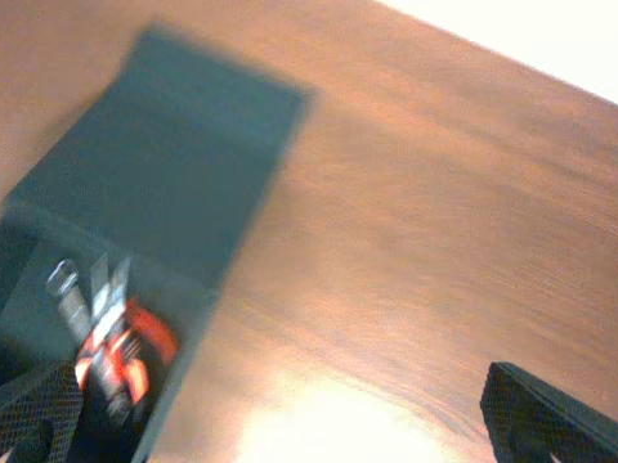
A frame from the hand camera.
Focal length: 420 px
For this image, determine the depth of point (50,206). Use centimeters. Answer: 35.3 centimeters.
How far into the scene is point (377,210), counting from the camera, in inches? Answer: Around 18.4 inches.
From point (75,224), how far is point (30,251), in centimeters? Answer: approx 10.6 centimeters
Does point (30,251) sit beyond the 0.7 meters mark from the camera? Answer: No
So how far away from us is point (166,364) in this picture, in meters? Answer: The camera is 0.419 meters from point (166,364).
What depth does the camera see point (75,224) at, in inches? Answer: Roughly 13.8 inches from the viewpoint.
